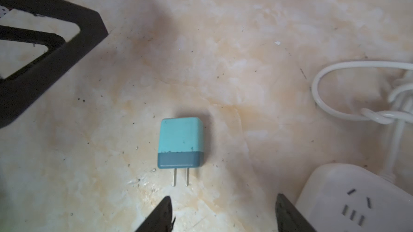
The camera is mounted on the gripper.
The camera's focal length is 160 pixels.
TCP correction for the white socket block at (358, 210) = 4.3 inches to the right, 1.1 inches down
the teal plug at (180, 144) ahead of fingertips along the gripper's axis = 2.4 inches
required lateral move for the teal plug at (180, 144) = left
